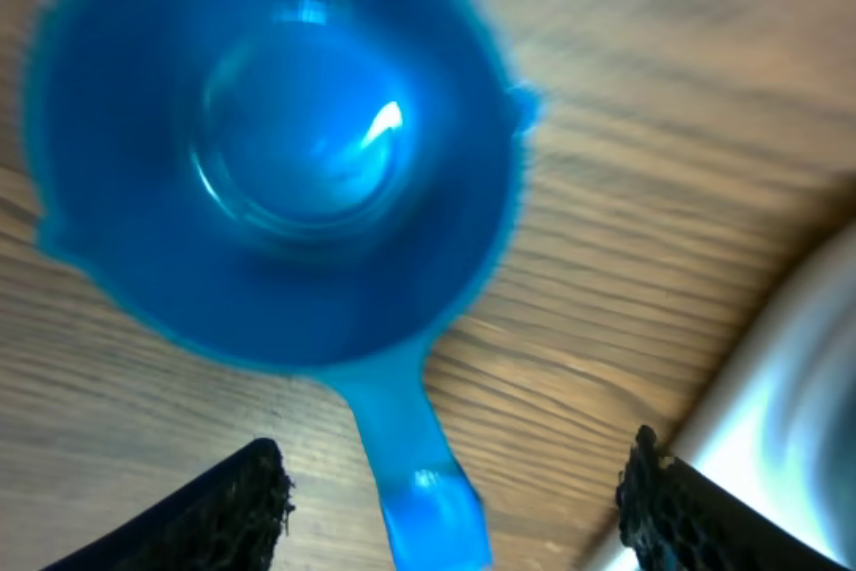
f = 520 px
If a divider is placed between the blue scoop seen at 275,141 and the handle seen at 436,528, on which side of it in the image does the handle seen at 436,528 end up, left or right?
right

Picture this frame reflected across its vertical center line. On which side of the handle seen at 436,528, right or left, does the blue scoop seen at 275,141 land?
right

